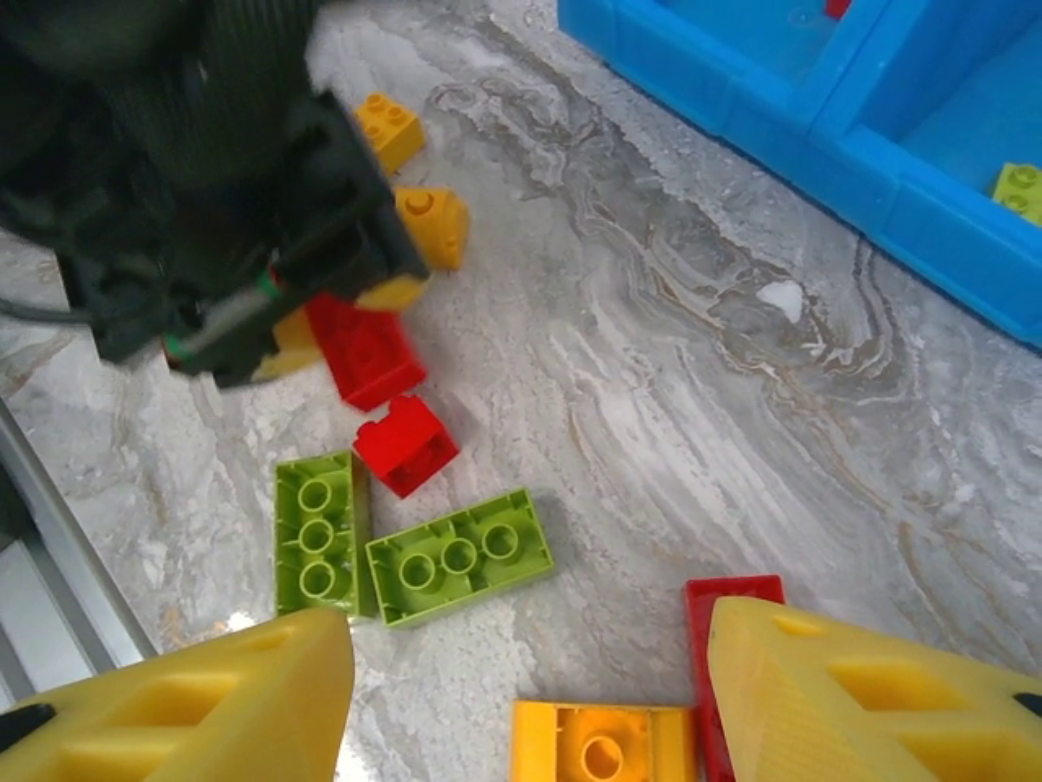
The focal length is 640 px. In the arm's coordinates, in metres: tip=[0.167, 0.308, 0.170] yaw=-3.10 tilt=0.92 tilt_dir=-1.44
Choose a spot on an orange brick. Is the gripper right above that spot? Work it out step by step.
Orange brick: pixel (603, 746)
Where the gripper would land: (578, 679)
Offset right in the picture ≈ 0.007 m
Offset up in the picture ≈ -0.021 m
Picture right, in the arm's axes = (cos(yaw), sin(yaw)) = (cos(-3.10), sin(-3.10)) = (-0.999, -0.042)
Picture up, in the arm's axes = (-sin(yaw), cos(yaw)) = (0.042, -0.999)
Move = offset right × picture right + offset up × picture up = 0.007 × (-0.999, -0.042) + (-0.021) × (0.042, -0.999) = (-0.008, 0.021) m
Target = tip + move = (0.167, 0.308) + (-0.008, 0.021) = (0.159, 0.329) m
Length of the move = √((-0.008)² + 0.021²) = 0.022 m
Lined up (within 0.02 m)? 0.022 ≥ 0.02, so no
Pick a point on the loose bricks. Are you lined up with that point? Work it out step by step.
Loose bricks: pixel (459, 557)
Where the gripper would land: (578, 679)
Offset right in the picture ≈ -0.041 m
Offset up in the picture ≈ 0.042 m
Picture right, in the arm's axes = (cos(yaw), sin(yaw)) = (cos(-3.10), sin(-3.10)) = (-0.999, -0.042)
Picture up, in the arm's axes = (-sin(yaw), cos(yaw)) = (0.042, -0.999)
Move = offset right × picture right + offset up × picture up = -0.041 × (-0.999, -0.042) + 0.042 × (0.042, -0.999) = (0.043, -0.040) m
Target = tip + move = (0.167, 0.308) + (0.043, -0.040) = (0.210, 0.268) m
Length of the move = √(0.043² + (-0.040)²) = 0.059 m
Lined up (within 0.02 m)? 0.059 ≥ 0.02, so no
